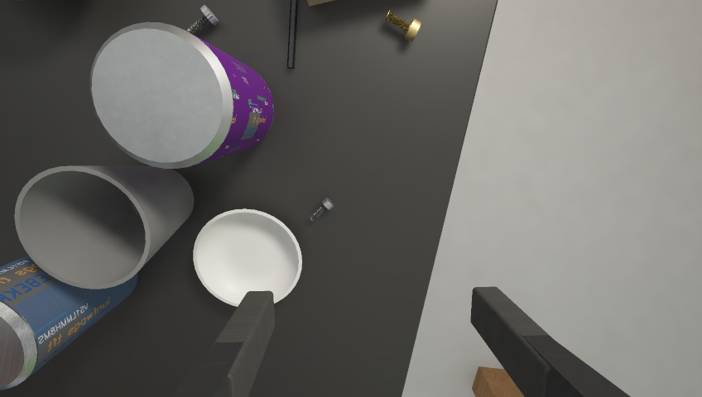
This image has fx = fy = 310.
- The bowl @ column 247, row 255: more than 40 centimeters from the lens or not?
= no
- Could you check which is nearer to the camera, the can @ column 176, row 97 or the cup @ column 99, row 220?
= can
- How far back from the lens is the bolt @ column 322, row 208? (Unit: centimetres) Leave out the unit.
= 28.3
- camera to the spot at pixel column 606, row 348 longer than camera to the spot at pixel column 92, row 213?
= yes
